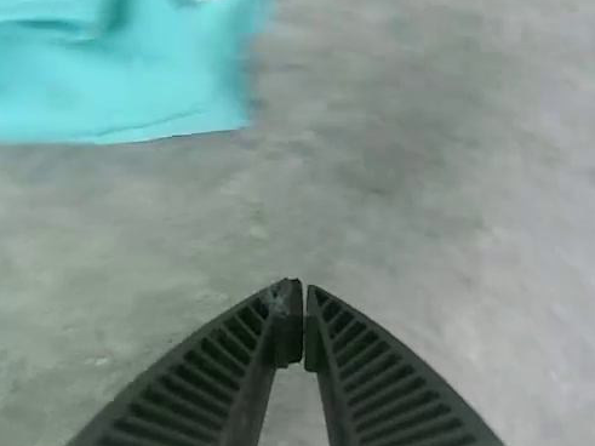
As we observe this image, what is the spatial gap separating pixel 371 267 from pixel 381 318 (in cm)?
2.4

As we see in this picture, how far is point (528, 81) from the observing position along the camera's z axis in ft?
0.857

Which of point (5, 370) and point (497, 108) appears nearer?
point (5, 370)

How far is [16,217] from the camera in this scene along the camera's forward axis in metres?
0.224

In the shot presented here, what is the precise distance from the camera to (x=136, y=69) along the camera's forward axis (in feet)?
0.681

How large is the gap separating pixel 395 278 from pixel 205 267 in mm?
87

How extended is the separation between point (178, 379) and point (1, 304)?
0.159 meters

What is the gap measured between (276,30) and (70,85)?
87 millimetres

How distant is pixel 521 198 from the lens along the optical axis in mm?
264

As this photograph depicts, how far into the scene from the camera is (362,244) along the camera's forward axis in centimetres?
25.0

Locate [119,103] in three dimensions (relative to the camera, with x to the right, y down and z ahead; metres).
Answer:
(-0.066, -0.045, 0.209)

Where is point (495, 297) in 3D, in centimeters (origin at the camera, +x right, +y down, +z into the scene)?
(9.7, 3.7, 26.4)

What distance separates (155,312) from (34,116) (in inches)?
3.51

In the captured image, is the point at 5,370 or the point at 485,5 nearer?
the point at 5,370

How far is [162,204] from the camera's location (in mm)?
234

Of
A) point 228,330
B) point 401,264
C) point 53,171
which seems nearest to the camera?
point 228,330

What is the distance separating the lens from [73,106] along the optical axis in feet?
0.681

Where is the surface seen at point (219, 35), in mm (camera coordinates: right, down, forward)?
(-29, -71, 208)

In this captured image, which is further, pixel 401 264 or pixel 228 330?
pixel 401 264

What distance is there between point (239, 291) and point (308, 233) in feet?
0.129

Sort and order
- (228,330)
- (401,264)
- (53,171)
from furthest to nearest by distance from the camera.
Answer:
(401,264) > (53,171) > (228,330)

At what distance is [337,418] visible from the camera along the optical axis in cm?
9.3

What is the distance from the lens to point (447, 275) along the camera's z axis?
25.9 cm
